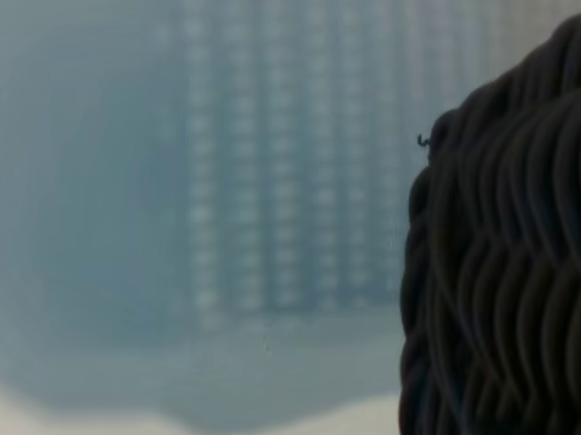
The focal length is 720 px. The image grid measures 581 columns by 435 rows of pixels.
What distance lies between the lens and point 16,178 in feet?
0.472

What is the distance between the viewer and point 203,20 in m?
0.150

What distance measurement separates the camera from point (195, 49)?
15.0 cm

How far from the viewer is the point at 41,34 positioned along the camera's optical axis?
141mm

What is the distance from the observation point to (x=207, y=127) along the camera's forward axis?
153 mm

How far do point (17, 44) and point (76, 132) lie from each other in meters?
0.020

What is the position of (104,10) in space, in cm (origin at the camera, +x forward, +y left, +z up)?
(14.4, 3.7, 4.2)

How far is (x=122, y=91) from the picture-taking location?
147mm

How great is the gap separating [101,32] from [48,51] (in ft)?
0.037

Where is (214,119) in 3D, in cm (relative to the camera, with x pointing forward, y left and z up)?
(15.3, 1.6, 2.1)

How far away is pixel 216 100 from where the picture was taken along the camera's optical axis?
153 mm

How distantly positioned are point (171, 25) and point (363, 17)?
0.042 meters

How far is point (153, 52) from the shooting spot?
5.81 inches

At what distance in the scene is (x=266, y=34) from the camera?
0.505 ft

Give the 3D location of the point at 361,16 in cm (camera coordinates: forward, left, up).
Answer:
(15.9, -1.5, 4.4)
